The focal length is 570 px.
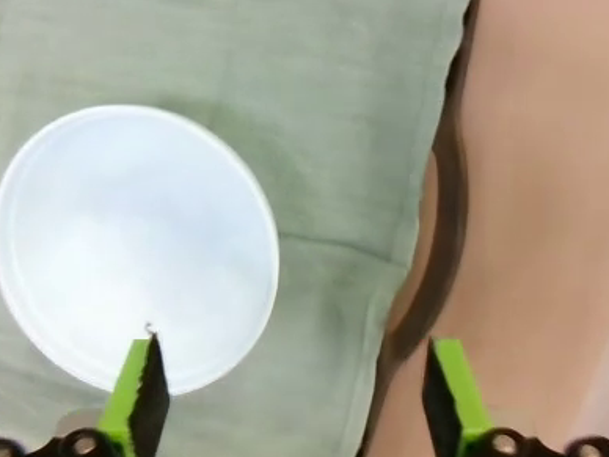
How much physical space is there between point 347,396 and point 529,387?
0.10m

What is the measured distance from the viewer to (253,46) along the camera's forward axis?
0.748 feet

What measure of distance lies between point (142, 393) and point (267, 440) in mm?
170

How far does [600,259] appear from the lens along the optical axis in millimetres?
251

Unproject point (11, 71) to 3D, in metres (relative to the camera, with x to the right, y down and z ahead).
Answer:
(-0.136, -0.072, 0.235)

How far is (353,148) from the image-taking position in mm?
236

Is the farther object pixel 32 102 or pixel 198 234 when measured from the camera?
pixel 32 102

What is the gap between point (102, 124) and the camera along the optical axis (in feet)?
0.66

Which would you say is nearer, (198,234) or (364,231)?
(198,234)

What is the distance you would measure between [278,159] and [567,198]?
0.13 m

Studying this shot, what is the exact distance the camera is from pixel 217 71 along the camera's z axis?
9.09 inches

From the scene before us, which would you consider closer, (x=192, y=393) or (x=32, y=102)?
(x=32, y=102)

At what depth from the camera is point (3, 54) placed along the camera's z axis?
0.23 meters

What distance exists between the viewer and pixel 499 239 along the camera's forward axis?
0.25m

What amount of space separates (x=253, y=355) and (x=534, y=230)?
0.14 metres

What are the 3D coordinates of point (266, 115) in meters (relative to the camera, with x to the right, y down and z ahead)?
(-0.016, -0.047, 0.235)

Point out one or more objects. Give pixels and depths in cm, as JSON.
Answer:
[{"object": "dark-rimmed tray", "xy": [451, 204], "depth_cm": 21.3}]

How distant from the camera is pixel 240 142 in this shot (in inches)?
9.37
